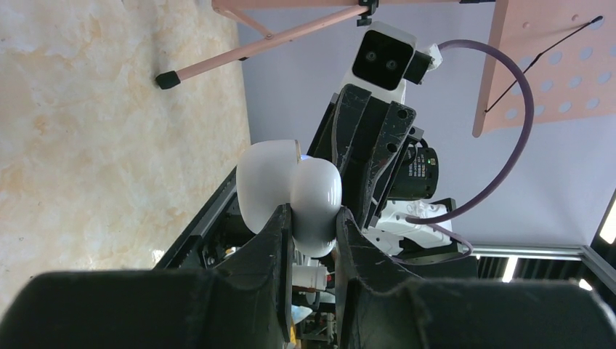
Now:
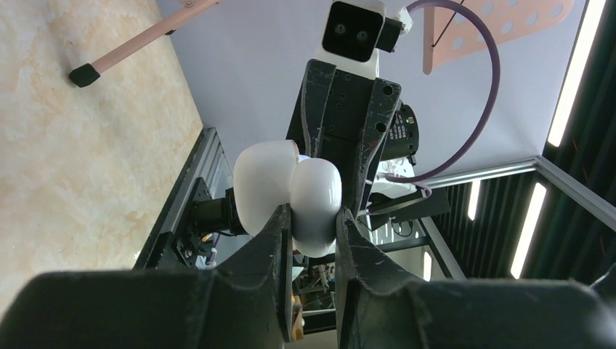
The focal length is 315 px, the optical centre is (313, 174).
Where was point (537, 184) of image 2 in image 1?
[583, 279]
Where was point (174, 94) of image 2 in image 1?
[234, 112]
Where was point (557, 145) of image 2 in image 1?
[610, 241]
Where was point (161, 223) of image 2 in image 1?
[194, 226]
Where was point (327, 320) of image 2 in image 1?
out of view
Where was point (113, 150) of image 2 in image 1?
[172, 148]
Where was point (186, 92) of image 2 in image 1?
[244, 113]
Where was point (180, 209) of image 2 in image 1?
[214, 216]
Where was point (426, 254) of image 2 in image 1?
hidden
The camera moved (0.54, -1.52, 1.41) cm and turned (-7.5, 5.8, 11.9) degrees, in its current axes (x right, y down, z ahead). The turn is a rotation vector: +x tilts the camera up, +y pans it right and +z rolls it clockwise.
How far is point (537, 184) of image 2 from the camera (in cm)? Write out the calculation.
Same point in image 1: (583, 279)
Lens distortion: small
Without the rotation = (583, 279) rotated by (7.5, -5.8, -11.9) degrees = (537, 181)
Parallax in y = 181 - 184 = -3 px, too small to triangulate
Estimated depth ~ 265.6 cm
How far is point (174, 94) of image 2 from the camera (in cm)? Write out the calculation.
Same point in image 1: (234, 112)
Lens distortion: small
Without the rotation = (234, 112) rotated by (7.5, -5.8, -11.9) degrees = (180, 88)
Parallax in x = 180 - 174 = 6 px, too small to triangulate
Estimated depth ~ 61.9 cm
